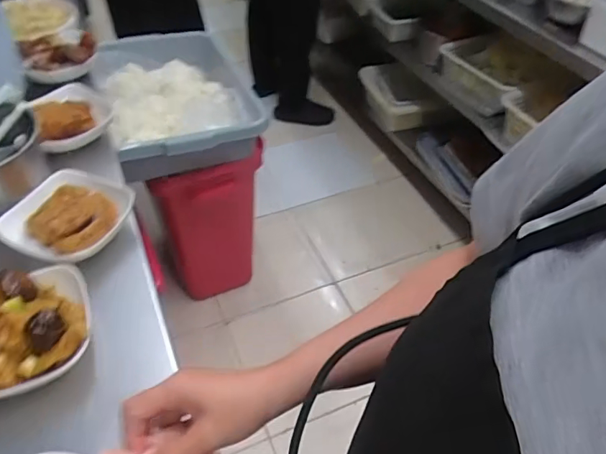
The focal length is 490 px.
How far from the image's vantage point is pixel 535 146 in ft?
1.012

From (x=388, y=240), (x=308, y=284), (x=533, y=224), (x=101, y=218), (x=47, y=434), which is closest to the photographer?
(x=533, y=224)

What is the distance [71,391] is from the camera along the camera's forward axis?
0.572 meters

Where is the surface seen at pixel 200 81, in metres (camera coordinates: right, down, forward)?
(-0.289, -0.408, 1.349)

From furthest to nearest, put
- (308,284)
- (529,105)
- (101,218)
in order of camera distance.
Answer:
(308,284) → (529,105) → (101,218)

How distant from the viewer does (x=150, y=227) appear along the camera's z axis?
48.93 inches

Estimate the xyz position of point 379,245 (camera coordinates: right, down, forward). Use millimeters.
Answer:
(281, 68, 1808)

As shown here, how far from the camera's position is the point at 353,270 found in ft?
5.670

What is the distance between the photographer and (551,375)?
0.176m

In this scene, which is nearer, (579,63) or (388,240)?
(579,63)

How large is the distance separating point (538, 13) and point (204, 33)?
101.3 centimetres

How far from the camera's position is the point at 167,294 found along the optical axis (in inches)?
55.88

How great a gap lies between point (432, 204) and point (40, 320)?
60.71 inches

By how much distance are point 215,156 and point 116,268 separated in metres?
0.550

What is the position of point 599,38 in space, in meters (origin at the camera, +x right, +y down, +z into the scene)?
(0.758, -0.483, 1.268)

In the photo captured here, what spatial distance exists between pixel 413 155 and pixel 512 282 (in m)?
1.655

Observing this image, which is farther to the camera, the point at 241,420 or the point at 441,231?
the point at 441,231

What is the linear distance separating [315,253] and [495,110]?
2.464 ft

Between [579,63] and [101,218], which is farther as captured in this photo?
[579,63]

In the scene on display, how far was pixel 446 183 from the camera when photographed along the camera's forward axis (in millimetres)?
1838

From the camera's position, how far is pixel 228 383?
0.358 metres

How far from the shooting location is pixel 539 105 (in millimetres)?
1448

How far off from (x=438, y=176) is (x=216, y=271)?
90.8 centimetres
